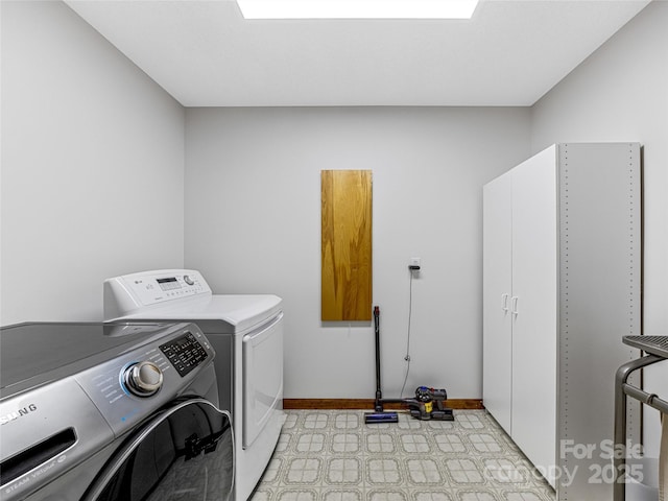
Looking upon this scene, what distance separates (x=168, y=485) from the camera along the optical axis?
88 cm

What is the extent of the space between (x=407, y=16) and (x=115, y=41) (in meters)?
1.63

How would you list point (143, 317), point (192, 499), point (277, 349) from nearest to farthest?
point (192, 499)
point (143, 317)
point (277, 349)

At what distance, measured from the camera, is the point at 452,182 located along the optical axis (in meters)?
2.89

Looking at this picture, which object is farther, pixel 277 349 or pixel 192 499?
pixel 277 349

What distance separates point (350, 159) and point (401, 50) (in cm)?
99

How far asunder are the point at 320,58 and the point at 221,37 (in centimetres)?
58

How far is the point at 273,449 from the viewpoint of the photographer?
7.31 feet

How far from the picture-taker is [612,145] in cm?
175

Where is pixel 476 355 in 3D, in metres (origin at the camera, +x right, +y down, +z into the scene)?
(1.18, 0.87, 2.88)

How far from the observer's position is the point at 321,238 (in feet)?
9.43

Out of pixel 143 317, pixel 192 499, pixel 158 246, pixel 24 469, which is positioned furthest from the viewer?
pixel 158 246

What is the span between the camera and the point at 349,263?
113 inches

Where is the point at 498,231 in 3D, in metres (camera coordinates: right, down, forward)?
(1.16, -0.14, 2.47)

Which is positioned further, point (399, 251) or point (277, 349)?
point (399, 251)

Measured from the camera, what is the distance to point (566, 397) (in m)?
1.76

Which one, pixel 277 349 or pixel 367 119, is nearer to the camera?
pixel 277 349

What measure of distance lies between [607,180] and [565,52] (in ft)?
2.88

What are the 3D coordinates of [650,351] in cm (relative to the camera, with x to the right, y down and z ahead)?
(118, 38, 130)

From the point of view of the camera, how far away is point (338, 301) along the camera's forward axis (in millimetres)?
2871

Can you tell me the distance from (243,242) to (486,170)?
2110mm

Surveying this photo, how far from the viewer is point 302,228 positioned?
2904 mm

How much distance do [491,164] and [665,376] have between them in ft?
5.99
